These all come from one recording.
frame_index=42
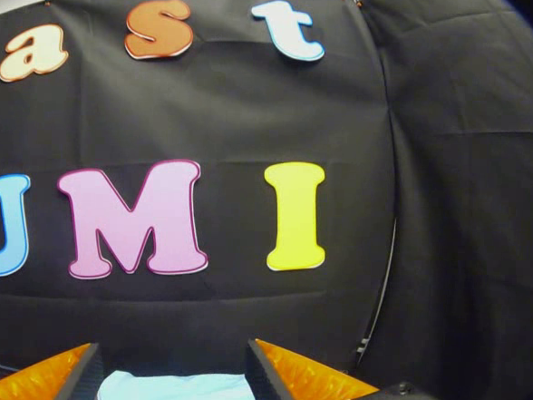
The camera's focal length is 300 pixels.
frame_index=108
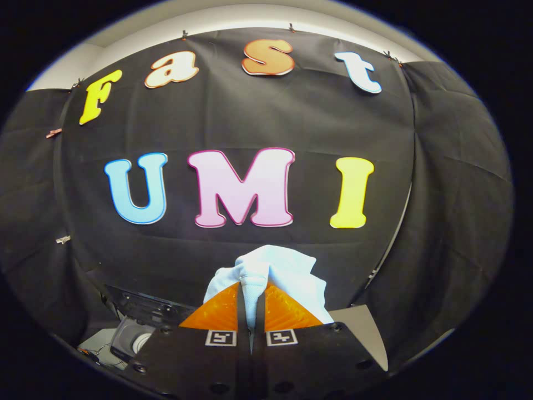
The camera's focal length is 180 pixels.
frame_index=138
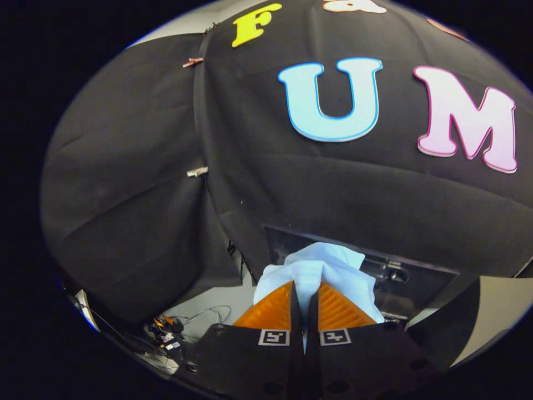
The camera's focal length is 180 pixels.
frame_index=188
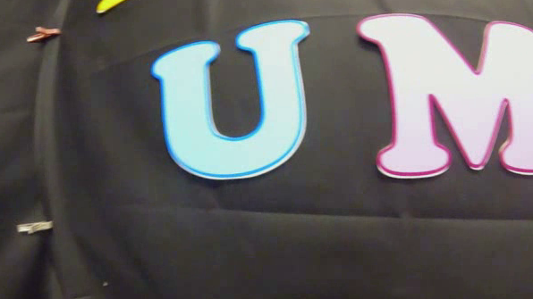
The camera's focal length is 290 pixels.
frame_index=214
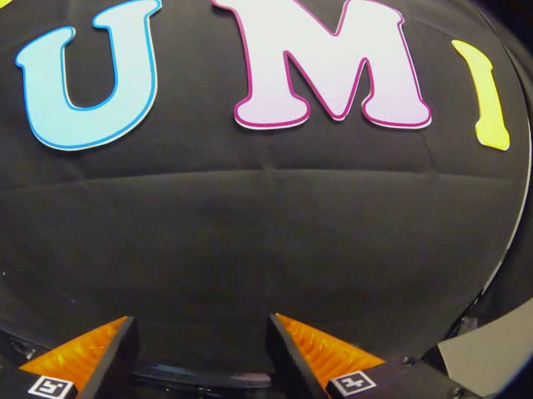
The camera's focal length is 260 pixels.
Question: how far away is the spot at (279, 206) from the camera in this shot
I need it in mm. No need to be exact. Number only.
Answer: 441

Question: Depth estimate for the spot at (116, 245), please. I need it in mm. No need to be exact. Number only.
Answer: 441

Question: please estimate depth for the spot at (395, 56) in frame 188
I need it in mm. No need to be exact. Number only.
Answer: 435

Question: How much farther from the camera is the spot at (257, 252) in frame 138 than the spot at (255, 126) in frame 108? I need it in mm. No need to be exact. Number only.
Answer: 520

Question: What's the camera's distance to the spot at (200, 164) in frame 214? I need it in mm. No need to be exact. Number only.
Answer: 410

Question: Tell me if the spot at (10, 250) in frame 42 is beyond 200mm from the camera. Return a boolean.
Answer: true

